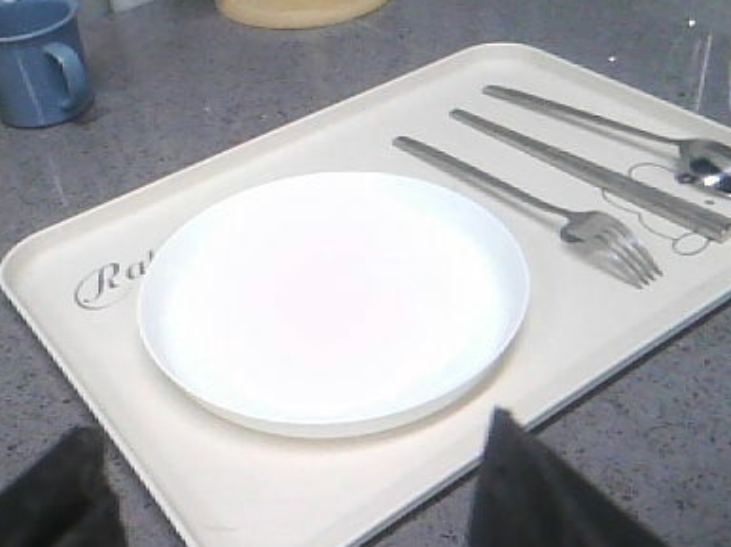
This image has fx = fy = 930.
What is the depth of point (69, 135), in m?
0.62
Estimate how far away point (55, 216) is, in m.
0.55
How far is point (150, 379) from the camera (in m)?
0.43
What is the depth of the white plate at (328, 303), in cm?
43.4
